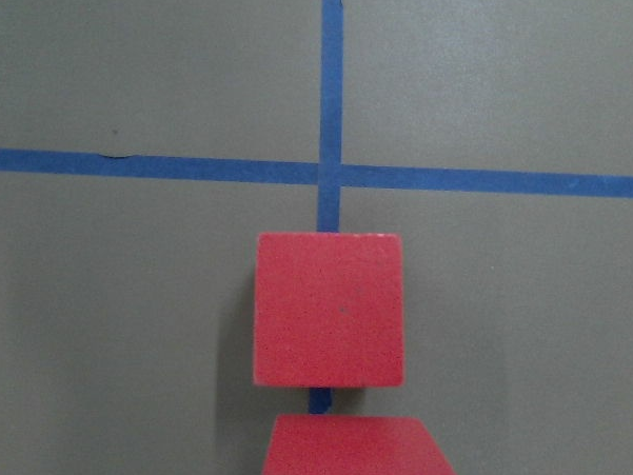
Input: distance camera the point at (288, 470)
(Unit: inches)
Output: Depth: 5.2 inches.
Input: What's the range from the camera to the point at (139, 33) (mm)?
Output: About 223 millimetres from the camera.
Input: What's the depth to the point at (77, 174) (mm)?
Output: About 215 millimetres from the camera.
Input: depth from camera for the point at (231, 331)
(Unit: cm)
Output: About 20.9 centimetres.
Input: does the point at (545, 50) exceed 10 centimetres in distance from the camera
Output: Yes.
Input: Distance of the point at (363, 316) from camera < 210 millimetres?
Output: Yes.
